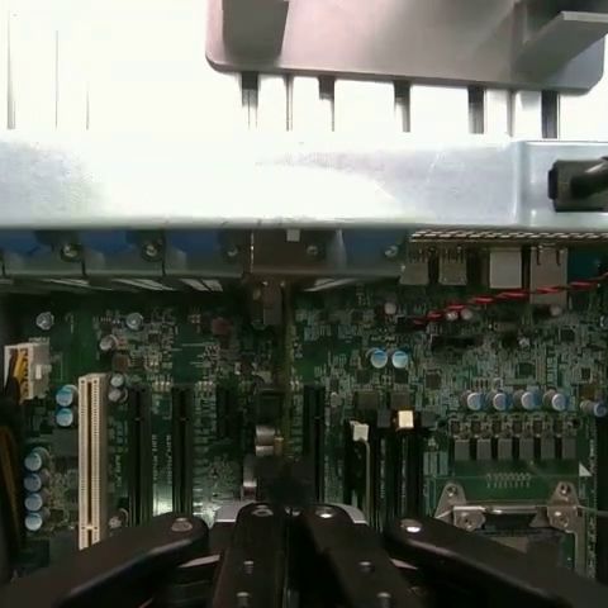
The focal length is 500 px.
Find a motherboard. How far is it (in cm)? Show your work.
Location: (428, 395)
Opposite edges: (27, 413), (606, 418)
Size in pixels = √((606 - 27)² + (418 - 413)²) = 579 px
True size ≈ 27.6 cm
Distance = focal length · true size / size in pixels = 500 · 27.6 / 579 = 23.8 cm
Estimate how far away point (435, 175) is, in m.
0.087
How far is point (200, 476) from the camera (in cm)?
23.4
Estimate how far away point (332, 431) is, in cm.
23.6
